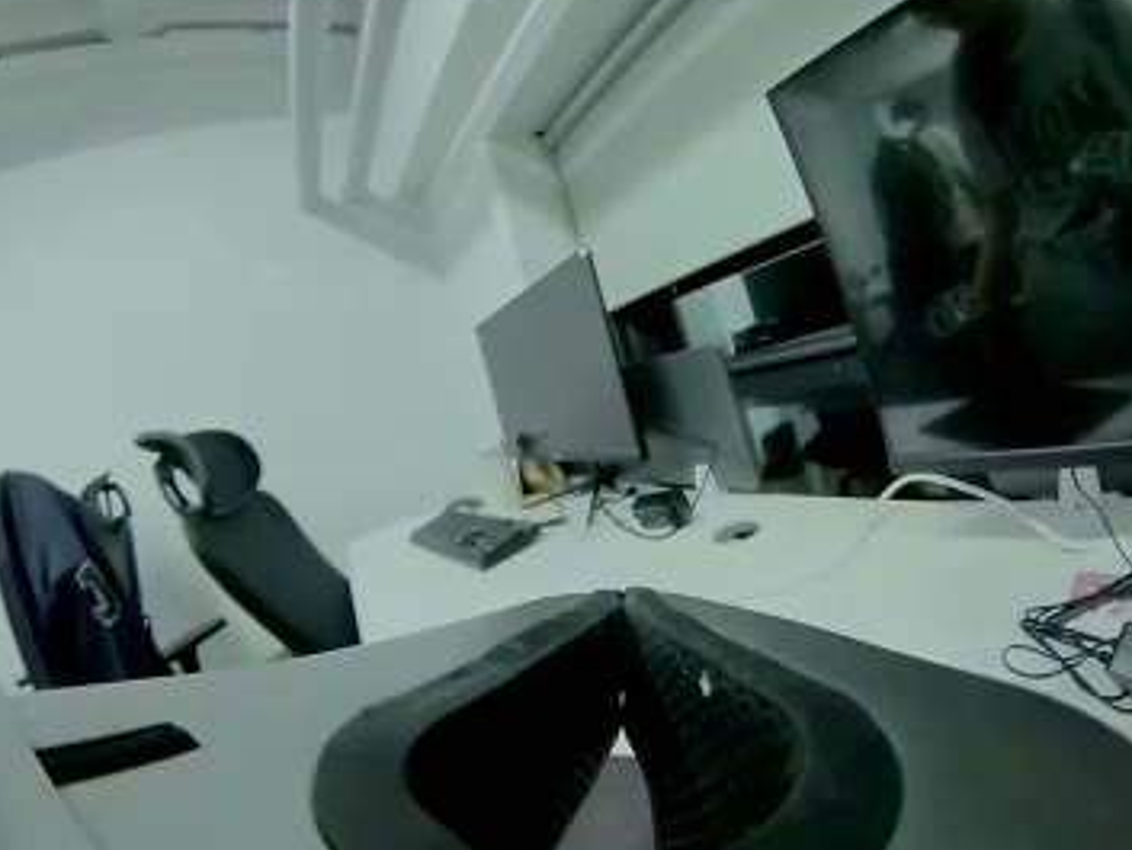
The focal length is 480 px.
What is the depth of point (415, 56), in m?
1.30
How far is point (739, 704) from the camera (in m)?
0.07
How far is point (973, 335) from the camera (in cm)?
31.2
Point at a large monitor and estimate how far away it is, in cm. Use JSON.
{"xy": [546, 348], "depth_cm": 93.4}
